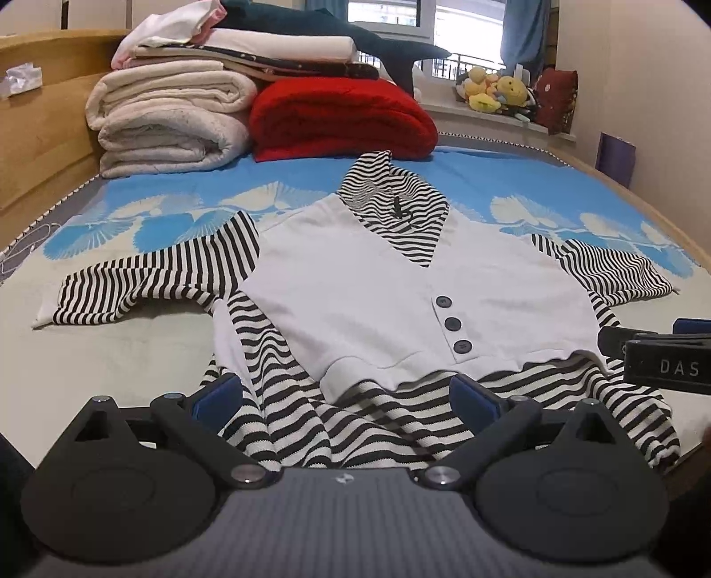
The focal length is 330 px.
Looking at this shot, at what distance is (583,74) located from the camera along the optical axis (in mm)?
1058

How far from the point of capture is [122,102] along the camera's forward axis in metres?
0.74

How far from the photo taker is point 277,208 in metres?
0.62

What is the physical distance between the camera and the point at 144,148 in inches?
32.02

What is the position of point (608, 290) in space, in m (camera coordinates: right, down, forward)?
(0.430, -0.010, 0.425)

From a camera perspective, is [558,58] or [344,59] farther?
[558,58]

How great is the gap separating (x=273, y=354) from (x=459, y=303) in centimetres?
23.4

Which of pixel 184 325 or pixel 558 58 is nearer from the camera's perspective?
pixel 184 325

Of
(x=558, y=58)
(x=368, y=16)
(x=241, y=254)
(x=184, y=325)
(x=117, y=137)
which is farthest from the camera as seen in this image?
(x=368, y=16)

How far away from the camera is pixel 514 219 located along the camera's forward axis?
64.1 cm

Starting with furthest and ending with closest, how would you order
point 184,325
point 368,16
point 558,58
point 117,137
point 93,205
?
point 368,16 > point 558,58 > point 117,137 > point 93,205 > point 184,325

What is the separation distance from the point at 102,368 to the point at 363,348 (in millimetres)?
301

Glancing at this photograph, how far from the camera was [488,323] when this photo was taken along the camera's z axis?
36.9cm

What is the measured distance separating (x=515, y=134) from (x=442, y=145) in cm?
55.5

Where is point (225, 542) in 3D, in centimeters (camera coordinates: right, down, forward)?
(-2.0, 4.0, 4.0)

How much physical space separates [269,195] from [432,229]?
34.8 centimetres

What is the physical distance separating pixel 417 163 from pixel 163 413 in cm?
98.7

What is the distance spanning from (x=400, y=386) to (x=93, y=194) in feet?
3.28

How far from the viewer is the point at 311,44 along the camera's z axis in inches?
30.90

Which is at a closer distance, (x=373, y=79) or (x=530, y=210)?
(x=530, y=210)

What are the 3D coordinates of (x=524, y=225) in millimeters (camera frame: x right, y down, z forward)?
(372, -152, 622)

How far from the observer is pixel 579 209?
2.450 ft

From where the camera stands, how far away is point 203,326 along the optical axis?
35.8cm
